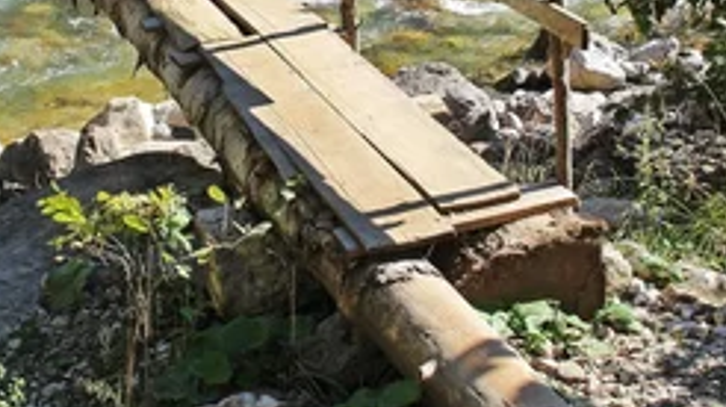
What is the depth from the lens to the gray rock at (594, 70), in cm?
892.2
